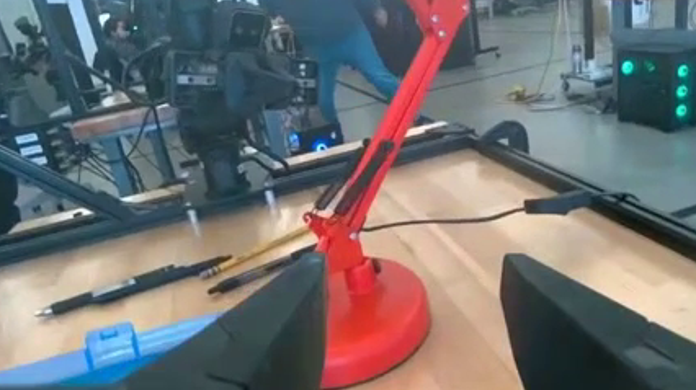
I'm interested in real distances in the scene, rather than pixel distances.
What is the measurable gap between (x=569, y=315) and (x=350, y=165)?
0.33 meters

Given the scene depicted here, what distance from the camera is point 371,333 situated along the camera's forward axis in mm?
367

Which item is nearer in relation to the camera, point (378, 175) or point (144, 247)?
point (378, 175)

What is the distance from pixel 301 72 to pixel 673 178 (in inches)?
84.90

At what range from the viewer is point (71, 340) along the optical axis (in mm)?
490

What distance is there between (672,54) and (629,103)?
15.19 inches

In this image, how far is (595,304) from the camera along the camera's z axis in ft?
0.26

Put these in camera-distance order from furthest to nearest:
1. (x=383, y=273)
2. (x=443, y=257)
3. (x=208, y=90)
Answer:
1. (x=208, y=90)
2. (x=443, y=257)
3. (x=383, y=273)

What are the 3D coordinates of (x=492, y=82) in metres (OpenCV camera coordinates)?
(1.142, -0.887, 4.129)

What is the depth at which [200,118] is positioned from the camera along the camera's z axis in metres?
0.69

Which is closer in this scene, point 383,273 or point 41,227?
point 383,273

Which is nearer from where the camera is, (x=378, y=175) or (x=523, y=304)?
(x=523, y=304)

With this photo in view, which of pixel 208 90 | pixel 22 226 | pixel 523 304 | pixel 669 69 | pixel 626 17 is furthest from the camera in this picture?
pixel 626 17

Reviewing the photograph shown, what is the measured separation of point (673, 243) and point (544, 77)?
379.9cm

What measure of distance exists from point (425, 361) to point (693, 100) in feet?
9.40

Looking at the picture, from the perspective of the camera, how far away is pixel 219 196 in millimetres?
738

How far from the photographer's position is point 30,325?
0.53 m

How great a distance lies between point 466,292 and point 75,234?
53.7cm

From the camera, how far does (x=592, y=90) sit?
11.280ft

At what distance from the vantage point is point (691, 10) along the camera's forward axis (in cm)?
277.5

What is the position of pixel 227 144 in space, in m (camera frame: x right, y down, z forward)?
(-0.162, -0.069, 0.730)

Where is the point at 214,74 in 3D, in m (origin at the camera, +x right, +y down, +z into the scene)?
(-0.142, -0.129, 0.575)

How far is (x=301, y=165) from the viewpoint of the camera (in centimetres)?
81.2
